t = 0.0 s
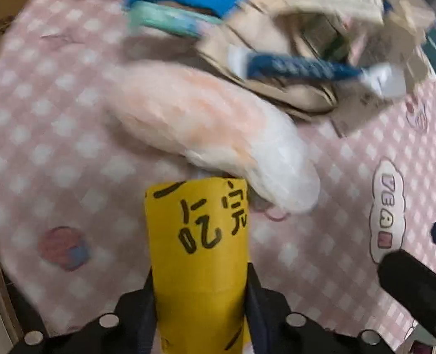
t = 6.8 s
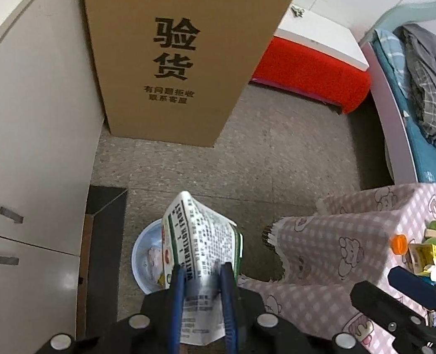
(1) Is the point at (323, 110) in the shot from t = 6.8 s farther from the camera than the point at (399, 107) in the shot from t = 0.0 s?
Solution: Yes.
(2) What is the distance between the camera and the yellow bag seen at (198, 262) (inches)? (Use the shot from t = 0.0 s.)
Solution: Approximately 3.5 in.
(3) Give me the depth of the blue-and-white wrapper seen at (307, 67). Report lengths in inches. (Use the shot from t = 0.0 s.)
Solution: Approximately 5.1 in.
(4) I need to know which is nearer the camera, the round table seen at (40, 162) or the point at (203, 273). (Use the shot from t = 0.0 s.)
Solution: The point at (203, 273).
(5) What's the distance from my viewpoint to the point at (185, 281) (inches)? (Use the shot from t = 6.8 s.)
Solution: Approximately 4.4 in.
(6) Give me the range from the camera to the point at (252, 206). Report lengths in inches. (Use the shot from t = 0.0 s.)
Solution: Approximately 6.3 in.
